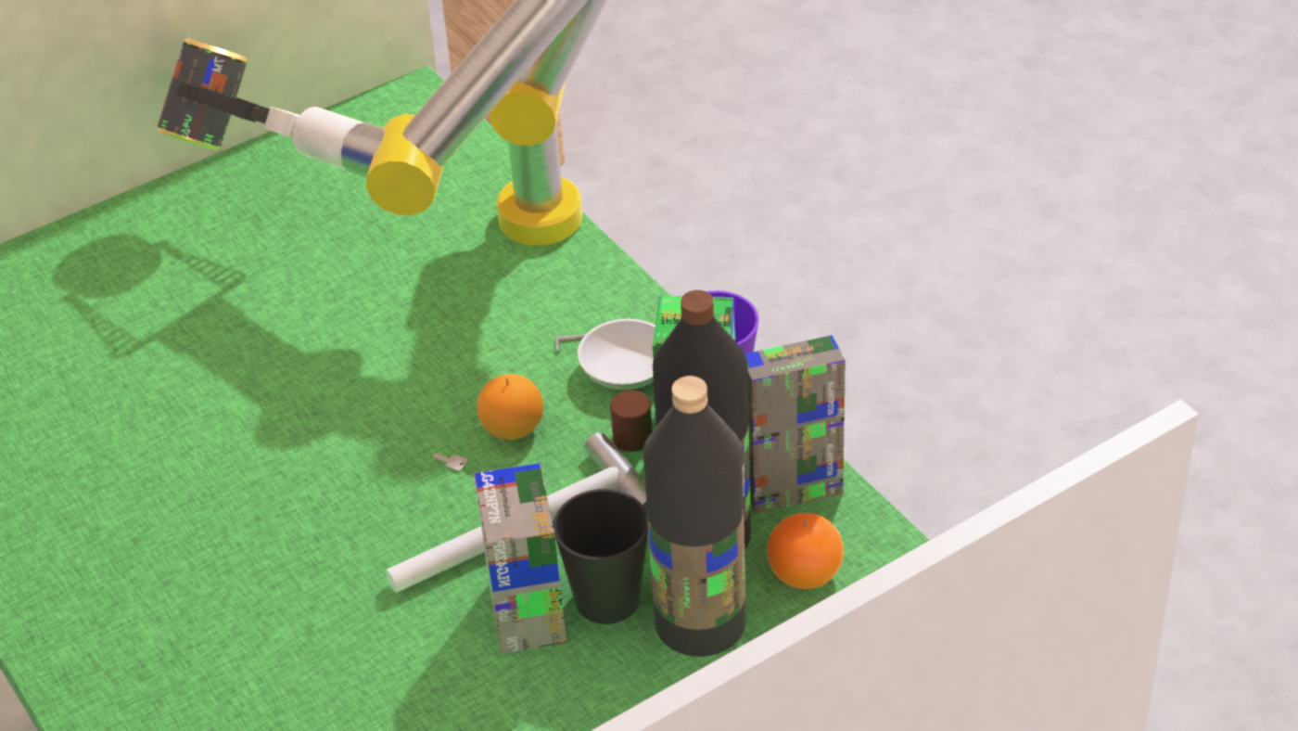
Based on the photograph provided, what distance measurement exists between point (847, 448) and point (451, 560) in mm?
1301

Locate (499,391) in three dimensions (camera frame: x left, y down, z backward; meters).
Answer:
(0.154, 0.026, -2.364)

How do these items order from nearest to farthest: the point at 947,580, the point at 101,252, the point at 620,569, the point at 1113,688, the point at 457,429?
the point at 947,580 < the point at 1113,688 < the point at 620,569 < the point at 457,429 < the point at 101,252

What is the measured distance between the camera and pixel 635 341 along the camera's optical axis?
2486 millimetres

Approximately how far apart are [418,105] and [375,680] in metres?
0.90

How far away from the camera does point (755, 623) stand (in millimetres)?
2204

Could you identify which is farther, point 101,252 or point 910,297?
point 910,297

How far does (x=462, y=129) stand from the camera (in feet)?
7.88

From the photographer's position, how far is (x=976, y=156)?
395.5 cm

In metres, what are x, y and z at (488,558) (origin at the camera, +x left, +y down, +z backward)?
(0.147, 0.176, -2.098)

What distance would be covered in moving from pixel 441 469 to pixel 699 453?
446mm

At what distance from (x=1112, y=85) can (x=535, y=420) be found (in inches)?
79.80

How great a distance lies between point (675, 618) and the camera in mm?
2149

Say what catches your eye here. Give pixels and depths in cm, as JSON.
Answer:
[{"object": "cup", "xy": [602, 536], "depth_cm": 222.5}, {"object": "key", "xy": [452, 462], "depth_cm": 237.5}]

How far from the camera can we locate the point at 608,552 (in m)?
2.24

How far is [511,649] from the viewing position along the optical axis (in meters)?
2.19

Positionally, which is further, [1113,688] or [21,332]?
[21,332]

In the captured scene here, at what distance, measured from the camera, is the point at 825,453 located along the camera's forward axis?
2.27m
